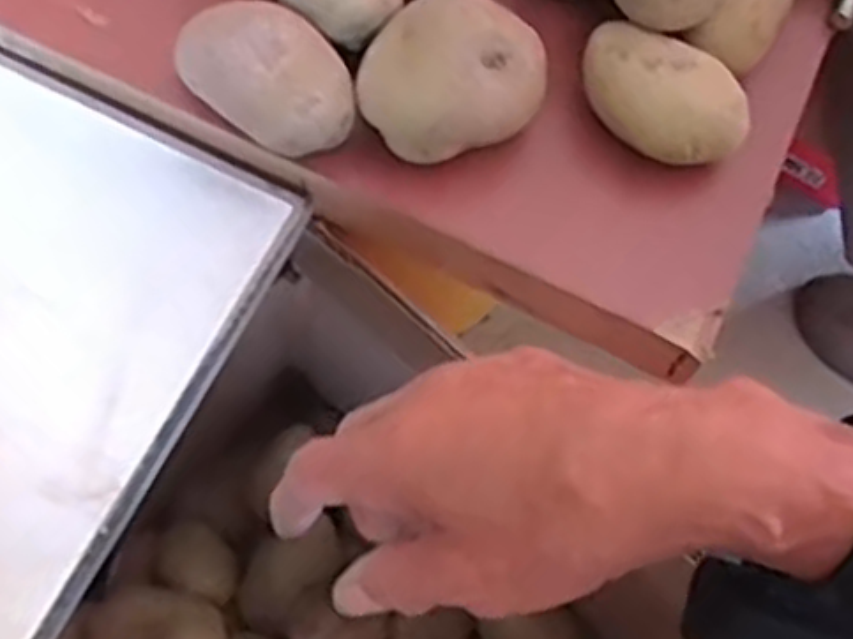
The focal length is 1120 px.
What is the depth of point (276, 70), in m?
0.454
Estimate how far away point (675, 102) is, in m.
0.480
